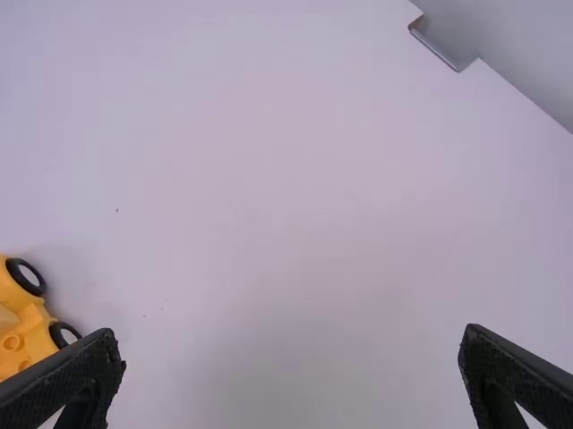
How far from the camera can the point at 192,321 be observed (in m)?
0.220

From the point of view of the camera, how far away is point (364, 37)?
30.7 centimetres

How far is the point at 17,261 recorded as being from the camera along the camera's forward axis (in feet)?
0.663

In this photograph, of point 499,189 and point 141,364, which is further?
point 499,189

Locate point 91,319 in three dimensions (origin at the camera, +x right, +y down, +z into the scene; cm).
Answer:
(-12.1, 6.2, 21.5)

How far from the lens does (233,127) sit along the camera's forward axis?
0.873ft

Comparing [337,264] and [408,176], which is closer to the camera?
[337,264]

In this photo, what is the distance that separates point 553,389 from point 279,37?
0.304 metres

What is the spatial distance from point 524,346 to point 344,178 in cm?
16.8

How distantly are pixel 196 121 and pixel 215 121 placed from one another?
0.014m

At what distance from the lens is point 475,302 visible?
0.791 ft

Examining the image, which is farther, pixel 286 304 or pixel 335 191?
pixel 335 191

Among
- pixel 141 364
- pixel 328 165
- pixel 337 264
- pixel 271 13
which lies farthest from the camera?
pixel 271 13

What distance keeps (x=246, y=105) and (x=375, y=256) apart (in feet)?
0.495

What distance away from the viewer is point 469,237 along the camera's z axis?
256mm

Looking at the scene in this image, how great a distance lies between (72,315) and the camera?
0.214 metres

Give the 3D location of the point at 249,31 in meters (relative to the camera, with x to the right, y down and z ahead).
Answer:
(-0.033, -0.159, 0.297)

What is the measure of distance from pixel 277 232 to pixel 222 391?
10.5cm

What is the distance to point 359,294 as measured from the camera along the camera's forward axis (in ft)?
0.772

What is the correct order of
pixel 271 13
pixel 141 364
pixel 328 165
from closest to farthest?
pixel 141 364
pixel 328 165
pixel 271 13

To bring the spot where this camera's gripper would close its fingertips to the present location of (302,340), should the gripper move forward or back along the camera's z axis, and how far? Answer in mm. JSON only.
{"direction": "forward", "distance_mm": 128}

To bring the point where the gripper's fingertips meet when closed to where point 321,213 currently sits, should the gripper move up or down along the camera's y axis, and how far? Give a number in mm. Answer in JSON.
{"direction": "up", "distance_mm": 39}

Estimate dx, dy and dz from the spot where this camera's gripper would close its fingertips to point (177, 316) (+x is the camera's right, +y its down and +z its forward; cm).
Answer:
(-7.0, 2.7, 12.5)

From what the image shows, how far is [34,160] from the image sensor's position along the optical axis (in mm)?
243

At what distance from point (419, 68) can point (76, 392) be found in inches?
12.77

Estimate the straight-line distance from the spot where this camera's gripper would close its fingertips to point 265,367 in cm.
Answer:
13.4

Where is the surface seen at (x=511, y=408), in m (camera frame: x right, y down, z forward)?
(0.052, 0.044, 0.081)
